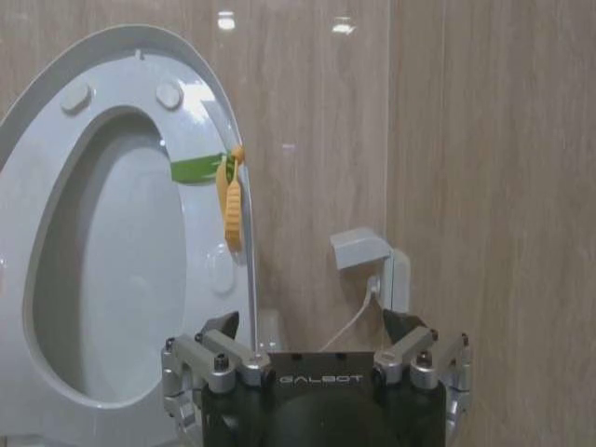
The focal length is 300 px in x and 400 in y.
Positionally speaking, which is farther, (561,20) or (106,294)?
(106,294)

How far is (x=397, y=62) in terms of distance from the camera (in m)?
0.739

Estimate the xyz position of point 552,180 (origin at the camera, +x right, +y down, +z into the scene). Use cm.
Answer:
(27.7, -3.9, 32.9)

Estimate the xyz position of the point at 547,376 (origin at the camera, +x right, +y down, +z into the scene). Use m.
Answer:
(0.275, 0.125, 0.334)

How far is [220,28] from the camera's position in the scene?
2.325ft

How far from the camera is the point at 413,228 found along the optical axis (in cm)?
68.4

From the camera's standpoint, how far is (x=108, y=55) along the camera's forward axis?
18.77 inches

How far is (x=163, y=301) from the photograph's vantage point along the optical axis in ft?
1.455

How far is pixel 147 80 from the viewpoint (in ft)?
1.453

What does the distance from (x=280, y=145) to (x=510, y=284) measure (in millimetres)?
506

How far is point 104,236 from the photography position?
0.445 m

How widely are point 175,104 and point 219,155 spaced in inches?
3.80

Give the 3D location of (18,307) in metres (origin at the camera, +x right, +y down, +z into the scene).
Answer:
(-0.351, 0.076, 0.374)

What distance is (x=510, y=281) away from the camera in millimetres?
389

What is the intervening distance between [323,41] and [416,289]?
484mm

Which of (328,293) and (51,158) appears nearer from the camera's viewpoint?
(51,158)

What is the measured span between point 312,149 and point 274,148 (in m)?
0.092

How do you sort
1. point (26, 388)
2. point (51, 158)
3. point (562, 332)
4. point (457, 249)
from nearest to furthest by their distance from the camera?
point (562, 332), point (26, 388), point (51, 158), point (457, 249)

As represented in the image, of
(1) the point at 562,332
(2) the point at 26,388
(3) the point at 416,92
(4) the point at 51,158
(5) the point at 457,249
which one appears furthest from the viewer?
(3) the point at 416,92

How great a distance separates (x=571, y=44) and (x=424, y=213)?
34.3 centimetres

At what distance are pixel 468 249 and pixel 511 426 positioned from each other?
19.1cm

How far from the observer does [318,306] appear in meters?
0.738

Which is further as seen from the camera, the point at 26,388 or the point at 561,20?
the point at 26,388
